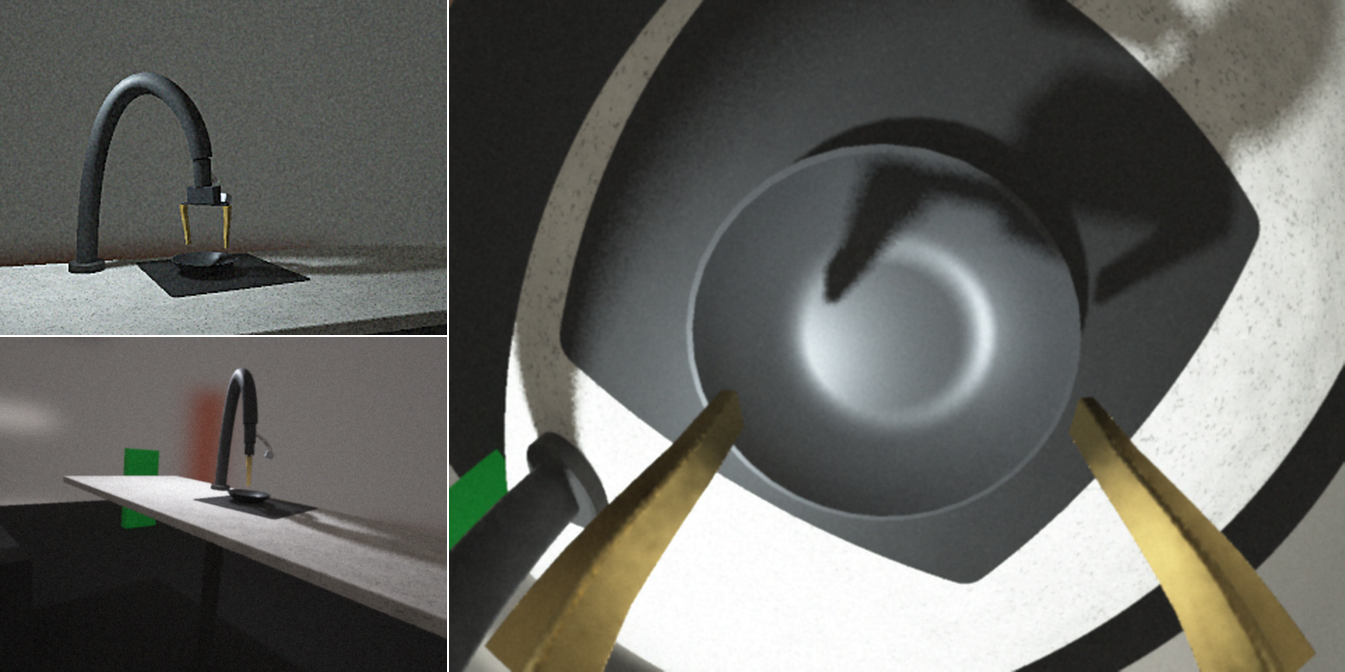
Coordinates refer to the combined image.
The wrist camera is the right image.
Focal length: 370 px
Q1. Sighting down the gripper, is the bowl within 0.85 inches of that line? (yes/no)
A1. yes

Q2. Camera-to-bowl range? No need to be exact. Use a full sentence.
A2. The bowl is at a depth of 7 inches.

